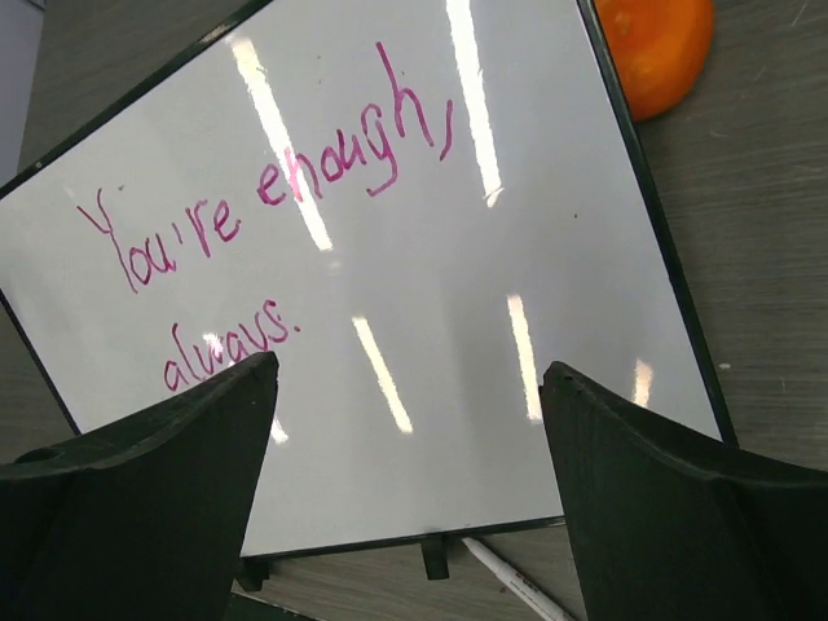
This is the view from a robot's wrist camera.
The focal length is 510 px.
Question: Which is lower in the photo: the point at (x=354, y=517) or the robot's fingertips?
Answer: the point at (x=354, y=517)

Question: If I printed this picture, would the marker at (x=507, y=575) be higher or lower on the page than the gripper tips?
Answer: lower

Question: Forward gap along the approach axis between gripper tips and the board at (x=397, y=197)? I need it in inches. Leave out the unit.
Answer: 4.3

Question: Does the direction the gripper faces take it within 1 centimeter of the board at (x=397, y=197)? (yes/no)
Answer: no

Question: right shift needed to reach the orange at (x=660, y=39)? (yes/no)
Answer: yes

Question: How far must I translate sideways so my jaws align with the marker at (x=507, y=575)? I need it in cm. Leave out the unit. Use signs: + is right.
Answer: +5.7

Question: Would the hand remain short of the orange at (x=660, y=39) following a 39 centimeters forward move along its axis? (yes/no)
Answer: no

